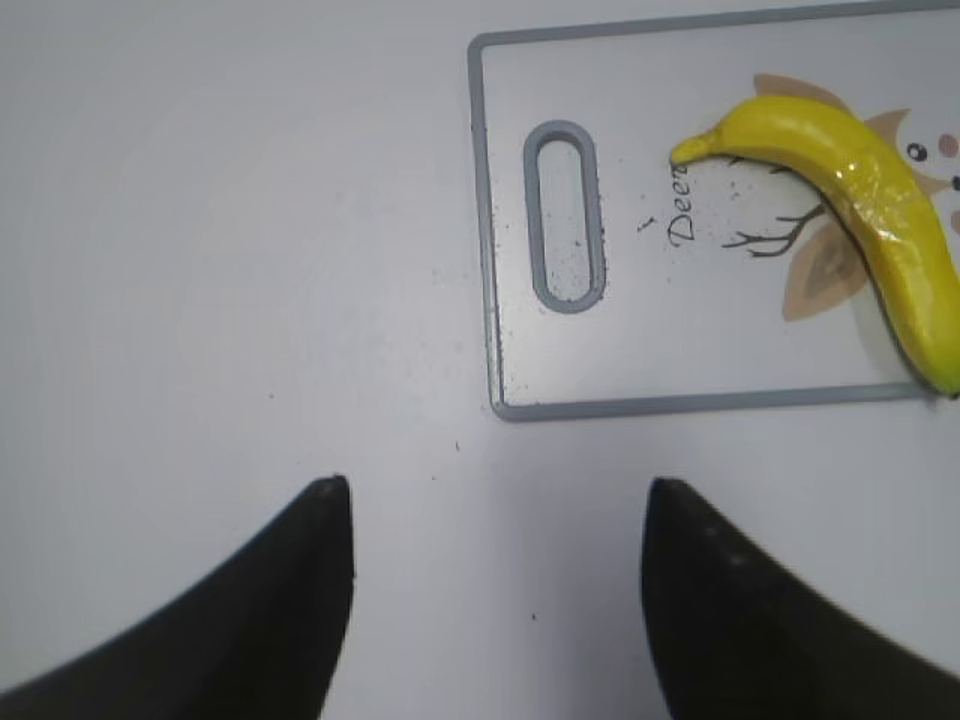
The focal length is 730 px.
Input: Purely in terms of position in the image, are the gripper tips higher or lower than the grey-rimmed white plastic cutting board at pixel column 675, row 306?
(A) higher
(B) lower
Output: (B) lower
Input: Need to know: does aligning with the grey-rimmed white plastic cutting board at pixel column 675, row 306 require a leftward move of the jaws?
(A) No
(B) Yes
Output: (A) No
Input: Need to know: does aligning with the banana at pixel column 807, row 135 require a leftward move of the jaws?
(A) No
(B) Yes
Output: (A) No
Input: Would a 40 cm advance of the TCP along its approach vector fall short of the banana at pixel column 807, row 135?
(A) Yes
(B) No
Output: (B) No
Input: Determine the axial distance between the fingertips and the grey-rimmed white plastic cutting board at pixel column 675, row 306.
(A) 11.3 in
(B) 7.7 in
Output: (A) 11.3 in
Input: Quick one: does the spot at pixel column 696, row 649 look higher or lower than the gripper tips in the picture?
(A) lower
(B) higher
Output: (A) lower
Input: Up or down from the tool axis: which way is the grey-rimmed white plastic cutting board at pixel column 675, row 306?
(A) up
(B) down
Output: (B) down
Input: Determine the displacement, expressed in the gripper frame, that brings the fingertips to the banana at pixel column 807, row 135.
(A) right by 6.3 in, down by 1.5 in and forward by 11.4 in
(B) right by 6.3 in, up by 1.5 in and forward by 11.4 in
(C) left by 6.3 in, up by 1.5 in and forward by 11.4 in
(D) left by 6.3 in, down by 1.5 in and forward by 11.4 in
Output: (B) right by 6.3 in, up by 1.5 in and forward by 11.4 in
